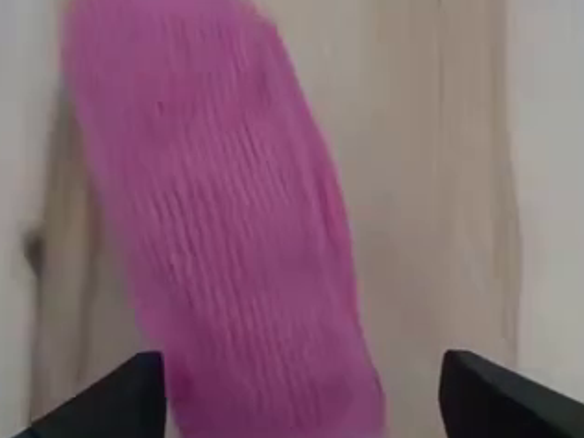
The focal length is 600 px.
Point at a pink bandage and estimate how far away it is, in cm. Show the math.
Pixel: (209, 159)
Edge pixels: (122, 252), (336, 182)
Size in pixels = √((336 - 122)² + (252 - 182)²) = 225 px
Physical size ≈ 4.2 cm
Depth = focal length × physical size / size in pixels = 600 × 4.2 / 225 = 11.2 cm
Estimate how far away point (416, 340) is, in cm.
16.2
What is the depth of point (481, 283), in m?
0.169
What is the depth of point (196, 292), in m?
0.102
